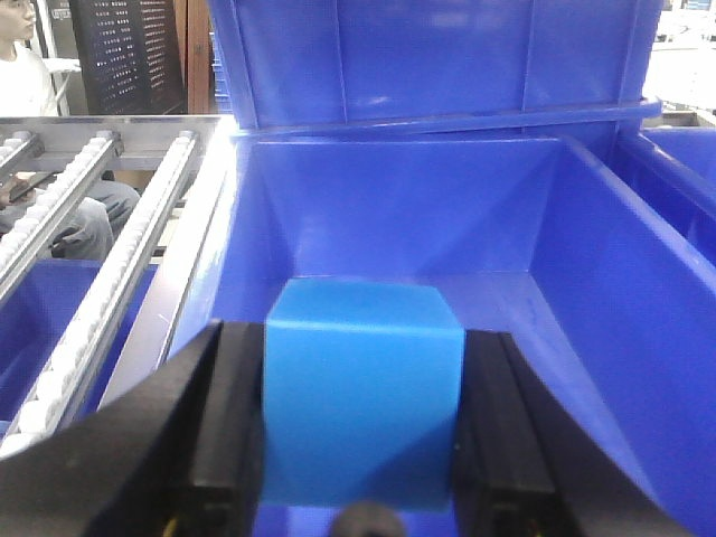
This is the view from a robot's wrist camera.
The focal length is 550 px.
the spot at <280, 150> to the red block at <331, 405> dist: no red block in this image
big blue bin position in the image: <392, 225>
the bright blue block camera distance: 97 millimeters
the spot at <512, 170> depth value: 576 millimeters
